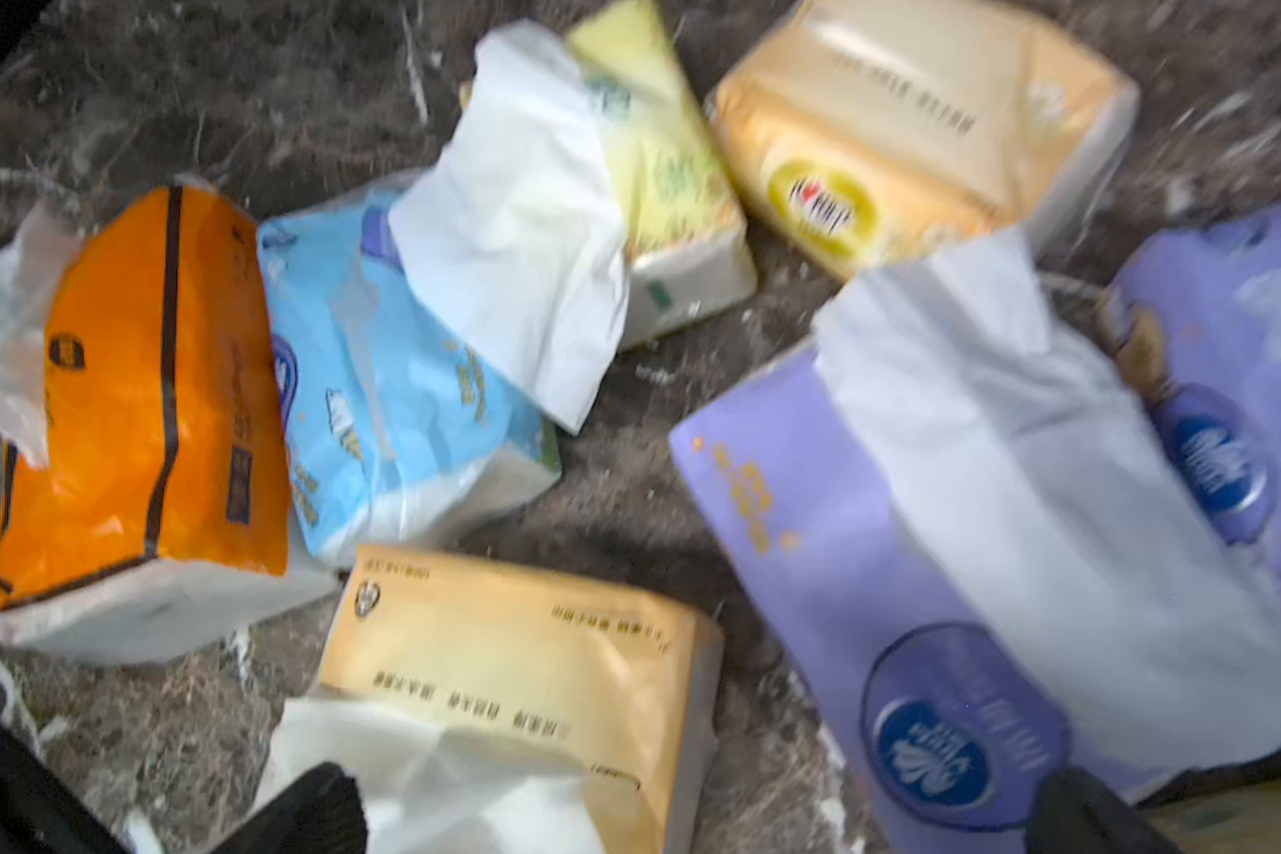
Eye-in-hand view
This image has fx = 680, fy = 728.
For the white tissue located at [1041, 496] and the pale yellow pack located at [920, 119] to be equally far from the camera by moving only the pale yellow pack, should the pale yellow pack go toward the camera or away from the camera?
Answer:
toward the camera
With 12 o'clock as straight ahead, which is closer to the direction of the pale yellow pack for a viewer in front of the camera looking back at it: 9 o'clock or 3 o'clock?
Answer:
9 o'clock
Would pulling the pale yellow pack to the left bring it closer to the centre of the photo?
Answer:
yes
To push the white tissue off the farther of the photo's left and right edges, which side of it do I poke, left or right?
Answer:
right
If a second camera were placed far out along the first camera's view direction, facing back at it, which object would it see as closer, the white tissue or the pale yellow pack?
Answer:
the pale yellow pack
